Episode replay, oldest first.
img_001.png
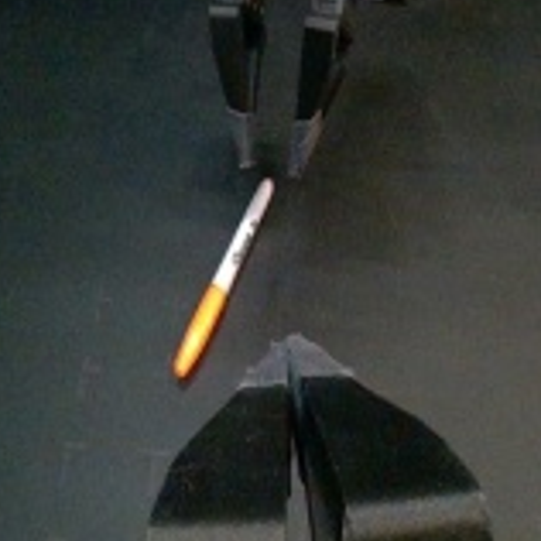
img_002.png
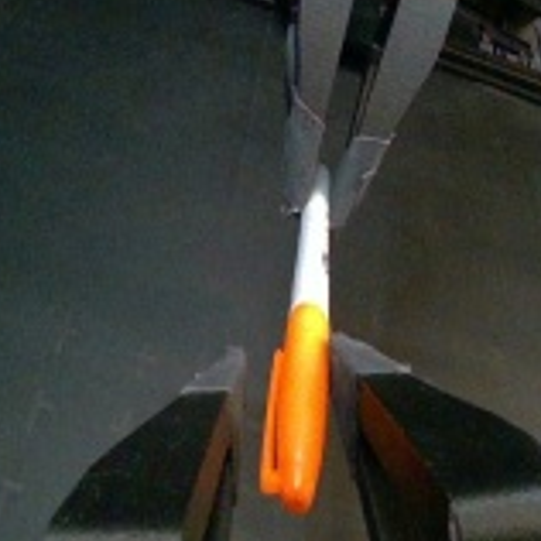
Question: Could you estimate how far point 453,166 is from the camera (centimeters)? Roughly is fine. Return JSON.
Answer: {"result_cm": 50}

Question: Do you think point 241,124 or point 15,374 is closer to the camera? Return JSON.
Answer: {"result": "point 15,374"}

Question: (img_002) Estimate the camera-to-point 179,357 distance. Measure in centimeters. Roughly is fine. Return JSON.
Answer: {"result_cm": 35}

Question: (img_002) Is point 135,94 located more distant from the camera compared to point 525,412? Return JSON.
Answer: {"result": true}

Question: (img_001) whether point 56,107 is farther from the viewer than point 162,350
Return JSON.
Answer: {"result": true}

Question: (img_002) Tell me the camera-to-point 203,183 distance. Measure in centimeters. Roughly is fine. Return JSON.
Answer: {"result_cm": 43}

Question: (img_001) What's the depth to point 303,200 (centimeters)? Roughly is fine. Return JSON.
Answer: {"result_cm": 41}

